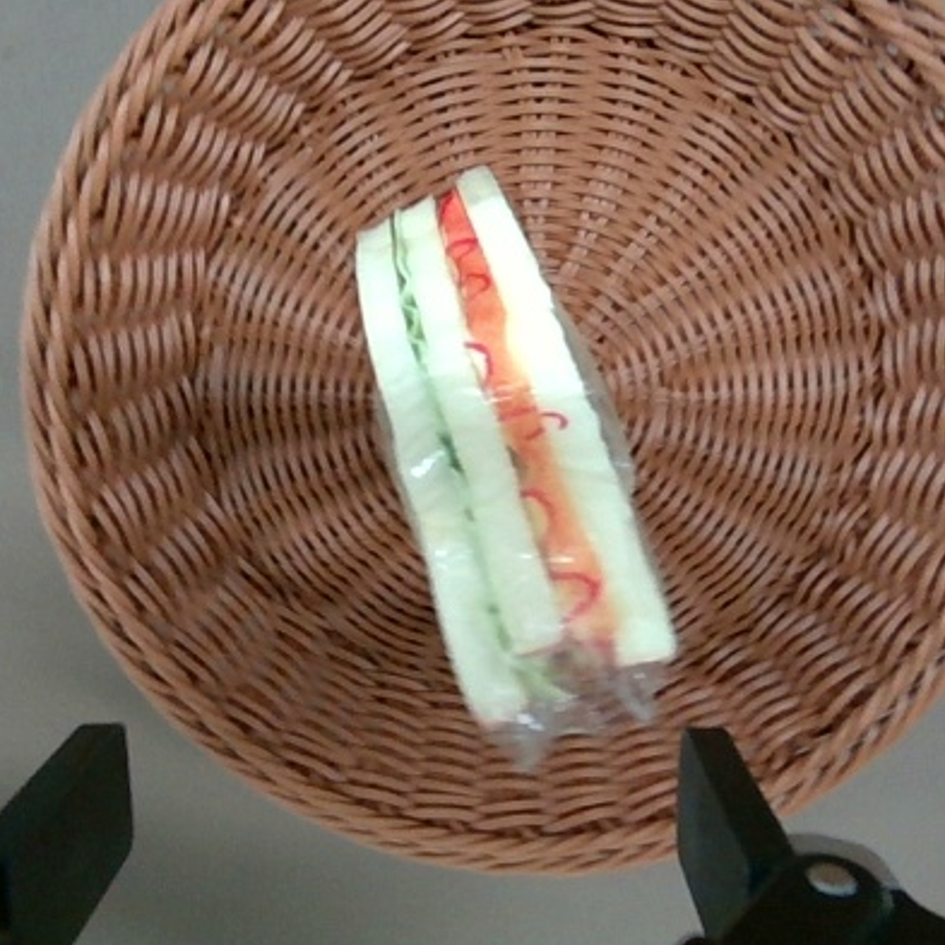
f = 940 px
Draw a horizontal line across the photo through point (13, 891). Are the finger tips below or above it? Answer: above
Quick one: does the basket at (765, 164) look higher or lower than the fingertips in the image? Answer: higher
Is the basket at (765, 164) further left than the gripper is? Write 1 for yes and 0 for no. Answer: 0
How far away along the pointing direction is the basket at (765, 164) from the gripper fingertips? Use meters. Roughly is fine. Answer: 0.14 m
